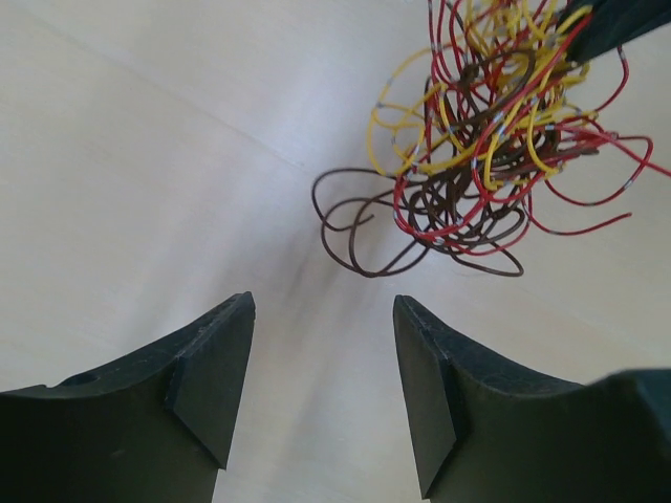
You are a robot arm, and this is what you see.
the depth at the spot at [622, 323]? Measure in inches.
Roughly 11.2 in.
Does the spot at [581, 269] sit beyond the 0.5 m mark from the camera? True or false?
False.
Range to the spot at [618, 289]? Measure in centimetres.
Roughly 28.6 cm.
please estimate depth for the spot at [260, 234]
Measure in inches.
Roughly 9.2 in.
